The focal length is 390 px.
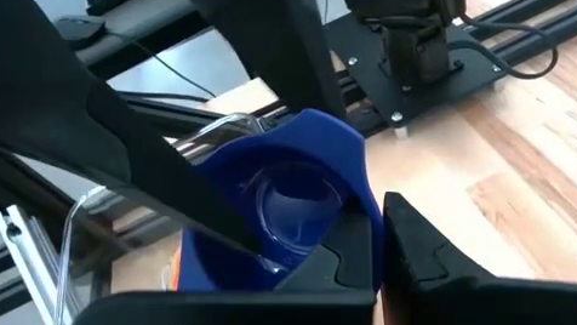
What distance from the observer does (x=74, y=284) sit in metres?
0.36

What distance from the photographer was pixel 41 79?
0.07 meters

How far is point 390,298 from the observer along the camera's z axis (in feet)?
0.25

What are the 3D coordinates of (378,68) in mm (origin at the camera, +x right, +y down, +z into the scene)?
(96, -99, 405)

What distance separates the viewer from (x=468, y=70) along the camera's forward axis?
35.5 centimetres

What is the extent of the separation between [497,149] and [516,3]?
0.19 metres

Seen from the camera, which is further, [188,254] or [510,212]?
[510,212]

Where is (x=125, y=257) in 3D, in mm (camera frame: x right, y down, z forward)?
(-159, 93, 406)

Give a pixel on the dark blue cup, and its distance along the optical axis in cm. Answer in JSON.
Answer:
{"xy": [279, 198], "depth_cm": 11.7}

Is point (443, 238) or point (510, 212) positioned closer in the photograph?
point (443, 238)

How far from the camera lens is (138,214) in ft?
1.35

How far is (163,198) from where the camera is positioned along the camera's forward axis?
0.281 ft

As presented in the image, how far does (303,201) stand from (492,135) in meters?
0.28

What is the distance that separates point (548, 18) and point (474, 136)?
0.17 m

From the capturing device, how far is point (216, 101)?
51.8 cm

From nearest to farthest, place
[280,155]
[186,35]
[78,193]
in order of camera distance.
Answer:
[280,155], [78,193], [186,35]

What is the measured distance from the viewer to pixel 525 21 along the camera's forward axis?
0.40m
